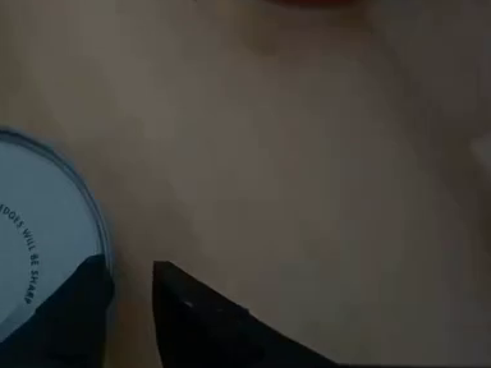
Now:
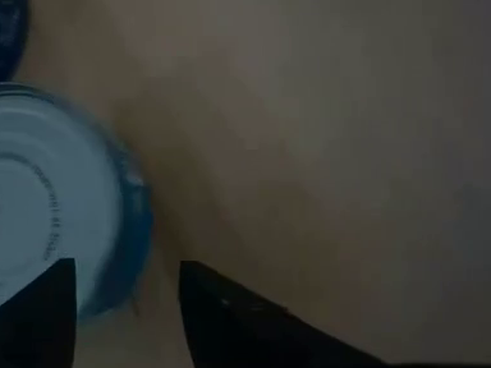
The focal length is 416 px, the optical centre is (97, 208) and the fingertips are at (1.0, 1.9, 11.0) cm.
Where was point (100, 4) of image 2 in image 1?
[23, 73]
